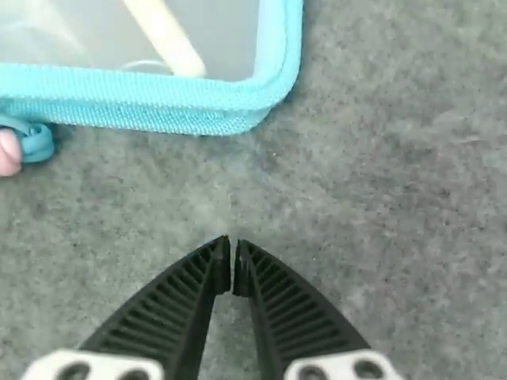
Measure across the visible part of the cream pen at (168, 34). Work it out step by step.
True size ≈ 1.3 cm
Endpoints: (153, 45), (180, 27)
Apparent size = sqrt((180 - 153)^2 + (45 - 27)^2) = 32 px
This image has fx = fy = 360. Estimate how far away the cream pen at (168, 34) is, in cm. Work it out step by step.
Distance from the camera = focal length * true size / apparent size = 360 * 1.3 / 32 = 14.6 cm
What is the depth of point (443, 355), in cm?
13.8
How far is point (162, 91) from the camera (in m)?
0.114
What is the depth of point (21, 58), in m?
0.137
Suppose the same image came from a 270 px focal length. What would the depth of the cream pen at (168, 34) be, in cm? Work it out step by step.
Distance from the camera = focal length * true size / apparent size = 270 * 1.3 / 32 = 11.0 cm
